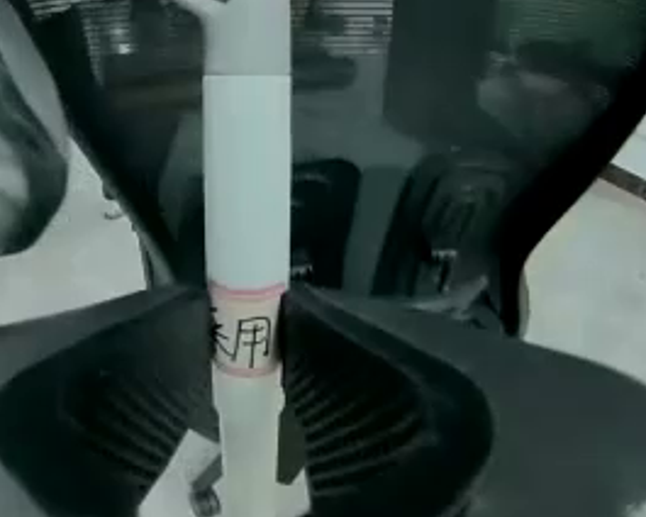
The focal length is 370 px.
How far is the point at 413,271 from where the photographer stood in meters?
0.444

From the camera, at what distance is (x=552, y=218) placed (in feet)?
1.284

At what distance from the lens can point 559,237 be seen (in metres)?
1.393

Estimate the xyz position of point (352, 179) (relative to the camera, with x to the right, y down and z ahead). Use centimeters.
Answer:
(2.6, -6.5, 31.2)

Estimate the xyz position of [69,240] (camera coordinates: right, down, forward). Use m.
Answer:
(-0.947, -0.006, 1.239)

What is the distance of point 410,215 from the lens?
36.9cm

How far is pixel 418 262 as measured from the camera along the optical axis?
17.04 inches

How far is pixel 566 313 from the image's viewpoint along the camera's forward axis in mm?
1142

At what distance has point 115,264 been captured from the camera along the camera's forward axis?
118.6 cm

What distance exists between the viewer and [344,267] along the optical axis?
0.412m

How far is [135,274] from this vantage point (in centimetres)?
117.2

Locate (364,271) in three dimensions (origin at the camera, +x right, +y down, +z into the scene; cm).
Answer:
(4.5, 1.5, 42.7)
